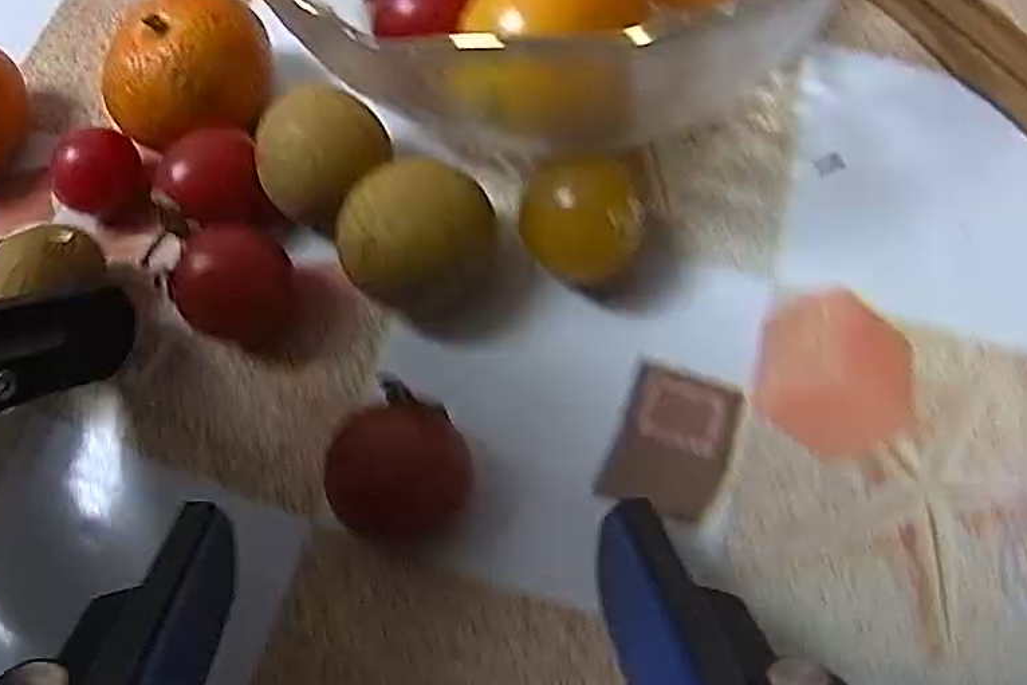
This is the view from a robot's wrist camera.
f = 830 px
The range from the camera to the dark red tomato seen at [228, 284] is 14 cm.
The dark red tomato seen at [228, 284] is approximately 2 cm in width.
